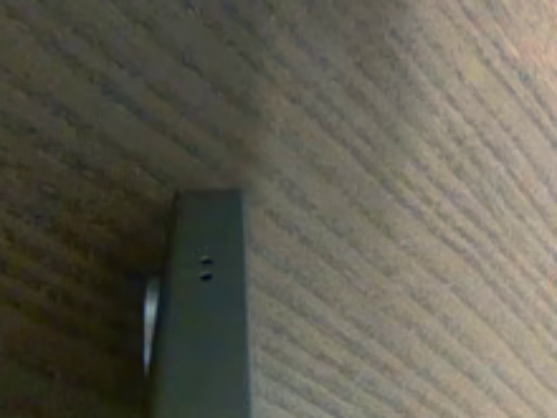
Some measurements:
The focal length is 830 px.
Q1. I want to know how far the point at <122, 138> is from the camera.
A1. 9.2 centimetres

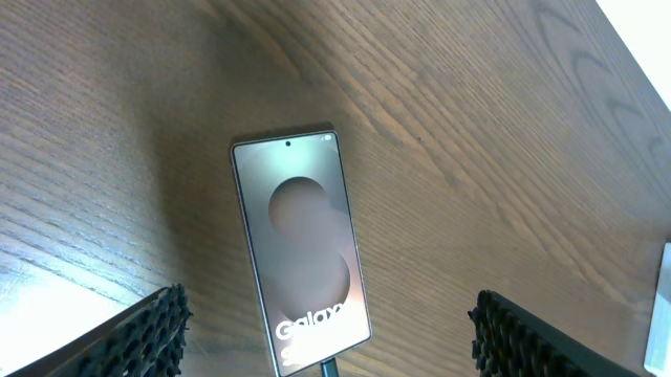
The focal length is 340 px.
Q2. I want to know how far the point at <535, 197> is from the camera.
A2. 38.5 centimetres

